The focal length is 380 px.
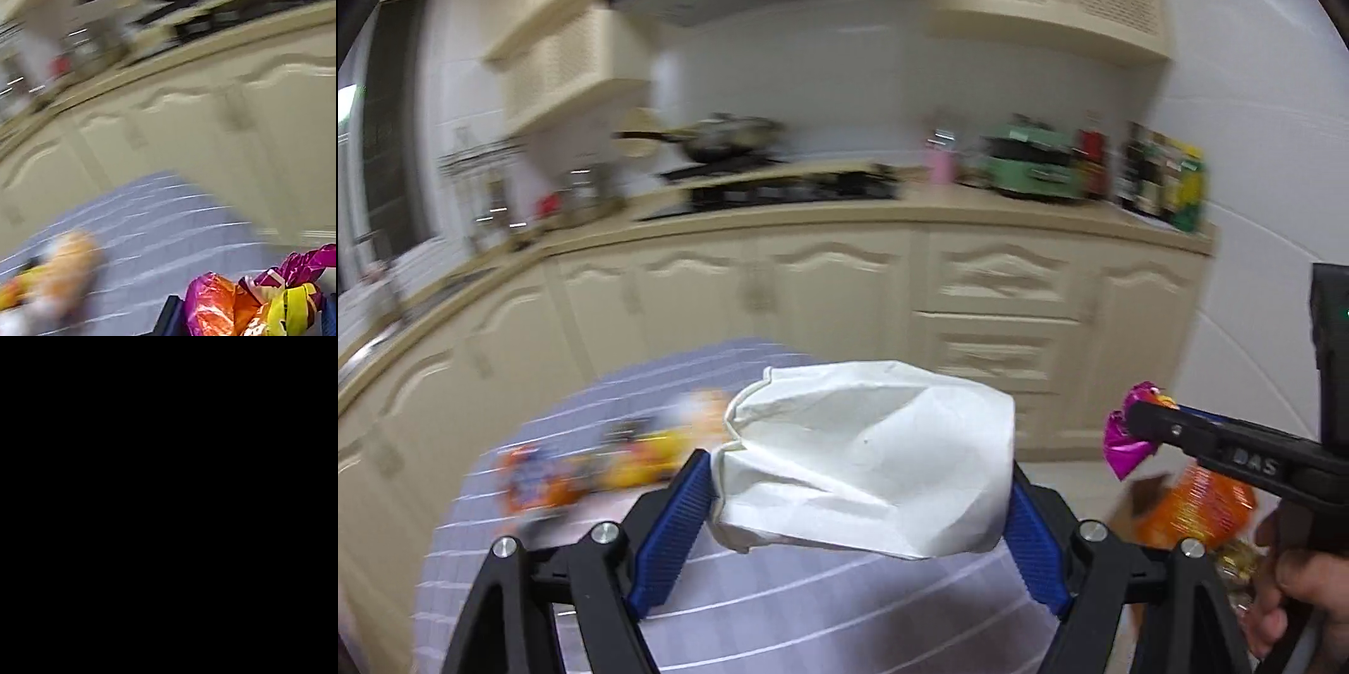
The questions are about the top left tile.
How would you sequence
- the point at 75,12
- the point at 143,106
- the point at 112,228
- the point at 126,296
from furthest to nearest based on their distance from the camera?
the point at 75,12 > the point at 143,106 > the point at 112,228 > the point at 126,296

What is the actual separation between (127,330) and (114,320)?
0.022 metres

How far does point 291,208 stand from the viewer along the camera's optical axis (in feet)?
3.518

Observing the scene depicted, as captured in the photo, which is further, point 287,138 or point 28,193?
point 28,193

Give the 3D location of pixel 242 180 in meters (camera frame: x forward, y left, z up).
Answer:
(1.125, -0.224, -0.036)

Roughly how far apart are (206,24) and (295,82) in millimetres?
334

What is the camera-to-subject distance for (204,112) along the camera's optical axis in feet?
3.456

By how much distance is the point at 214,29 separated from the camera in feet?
3.226

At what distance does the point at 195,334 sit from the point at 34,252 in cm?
48.6

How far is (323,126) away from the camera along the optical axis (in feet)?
2.742

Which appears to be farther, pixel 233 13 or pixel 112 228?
pixel 233 13

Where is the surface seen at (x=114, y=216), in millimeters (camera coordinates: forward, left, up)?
(487, 70, -61)

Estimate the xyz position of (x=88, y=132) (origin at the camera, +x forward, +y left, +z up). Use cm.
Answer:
(147.6, 31.5, 14.0)

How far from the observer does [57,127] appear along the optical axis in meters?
1.524

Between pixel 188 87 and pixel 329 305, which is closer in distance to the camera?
pixel 329 305

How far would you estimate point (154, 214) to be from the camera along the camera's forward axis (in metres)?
0.432

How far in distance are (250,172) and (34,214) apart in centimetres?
85.5

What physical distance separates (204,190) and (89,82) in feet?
2.413

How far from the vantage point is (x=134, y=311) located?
1.005 feet

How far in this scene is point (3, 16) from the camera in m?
1.857

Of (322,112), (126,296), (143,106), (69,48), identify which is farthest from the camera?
(69,48)

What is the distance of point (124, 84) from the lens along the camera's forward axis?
1188 mm

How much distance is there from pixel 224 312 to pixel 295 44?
769 millimetres
